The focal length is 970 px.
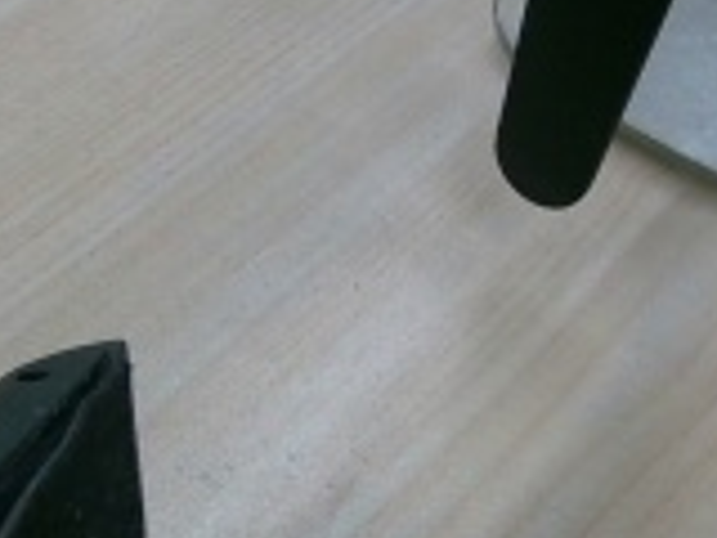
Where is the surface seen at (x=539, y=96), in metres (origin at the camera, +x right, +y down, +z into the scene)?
(0.024, -0.023, 0.129)

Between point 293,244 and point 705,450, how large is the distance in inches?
2.80

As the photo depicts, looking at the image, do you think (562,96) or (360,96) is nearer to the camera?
(562,96)

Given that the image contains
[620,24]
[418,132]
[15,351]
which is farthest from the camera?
[418,132]

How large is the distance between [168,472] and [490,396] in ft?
0.156

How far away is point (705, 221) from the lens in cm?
16.3

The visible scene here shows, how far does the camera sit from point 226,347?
14.6 cm

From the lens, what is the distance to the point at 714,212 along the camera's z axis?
165mm

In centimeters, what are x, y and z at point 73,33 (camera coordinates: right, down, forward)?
(-5.1, -4.2, 18.0)

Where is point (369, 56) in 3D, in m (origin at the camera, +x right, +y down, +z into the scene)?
(0.002, -0.039, 0.183)

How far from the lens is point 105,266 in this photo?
153 mm

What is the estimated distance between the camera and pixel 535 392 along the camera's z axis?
14.4 cm

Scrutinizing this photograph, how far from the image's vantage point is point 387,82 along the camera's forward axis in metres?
0.180

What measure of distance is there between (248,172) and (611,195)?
62mm

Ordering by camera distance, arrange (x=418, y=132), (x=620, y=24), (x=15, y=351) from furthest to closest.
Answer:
(x=418, y=132), (x=15, y=351), (x=620, y=24)

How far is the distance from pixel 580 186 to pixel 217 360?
0.058 m

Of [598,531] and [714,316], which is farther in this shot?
[714,316]

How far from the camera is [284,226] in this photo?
15.9cm

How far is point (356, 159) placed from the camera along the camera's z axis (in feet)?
0.553

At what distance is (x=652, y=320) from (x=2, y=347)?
9.9cm

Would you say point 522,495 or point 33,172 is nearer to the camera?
point 522,495

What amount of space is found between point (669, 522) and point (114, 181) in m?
0.102

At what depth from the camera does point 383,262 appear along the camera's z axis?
0.156 meters
